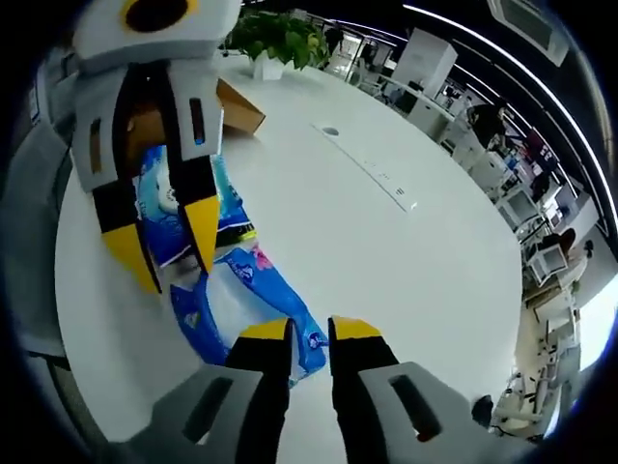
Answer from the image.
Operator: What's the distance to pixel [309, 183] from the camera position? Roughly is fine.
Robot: 309 mm
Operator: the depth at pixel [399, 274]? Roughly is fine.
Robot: 254 mm
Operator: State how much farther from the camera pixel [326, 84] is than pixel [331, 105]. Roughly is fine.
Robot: 190 mm
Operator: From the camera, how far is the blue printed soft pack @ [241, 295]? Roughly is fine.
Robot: 136 mm
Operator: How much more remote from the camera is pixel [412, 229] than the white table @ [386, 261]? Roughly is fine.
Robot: 54 mm
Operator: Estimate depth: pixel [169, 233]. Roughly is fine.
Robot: 158 mm
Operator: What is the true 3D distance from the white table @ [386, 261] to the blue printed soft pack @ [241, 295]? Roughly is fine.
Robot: 198 mm
